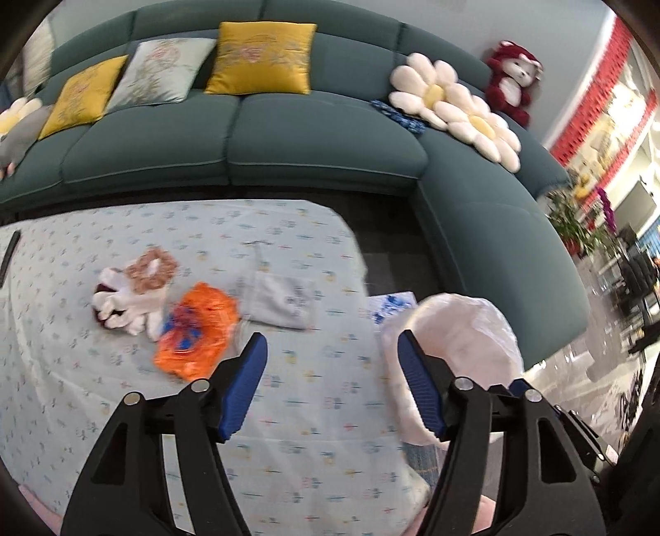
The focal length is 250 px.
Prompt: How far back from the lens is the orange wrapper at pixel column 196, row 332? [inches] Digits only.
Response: 10.9

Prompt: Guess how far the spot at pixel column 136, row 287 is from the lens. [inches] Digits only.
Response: 8.9

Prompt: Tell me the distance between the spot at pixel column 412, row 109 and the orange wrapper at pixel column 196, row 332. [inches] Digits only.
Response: 49.3

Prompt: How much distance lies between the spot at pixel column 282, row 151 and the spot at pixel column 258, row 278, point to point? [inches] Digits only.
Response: 20.7

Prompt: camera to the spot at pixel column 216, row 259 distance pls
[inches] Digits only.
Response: 13.8

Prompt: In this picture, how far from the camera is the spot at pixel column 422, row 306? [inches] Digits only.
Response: 13.8

